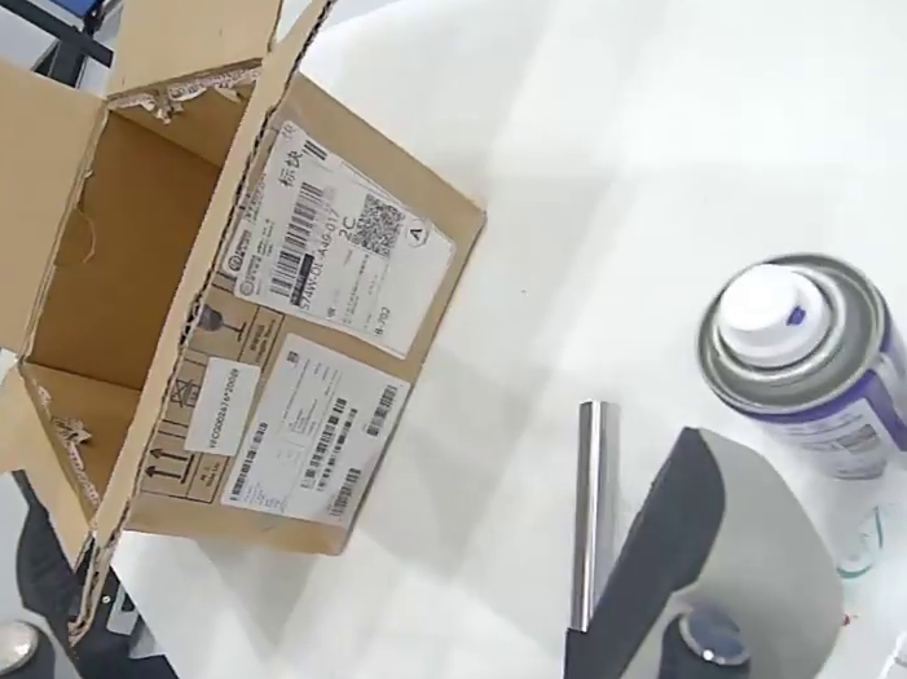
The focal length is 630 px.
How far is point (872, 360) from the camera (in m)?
0.142
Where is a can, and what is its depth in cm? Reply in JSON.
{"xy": [800, 344], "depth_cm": 14.5}
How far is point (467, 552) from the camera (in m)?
0.336
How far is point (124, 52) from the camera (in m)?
0.471
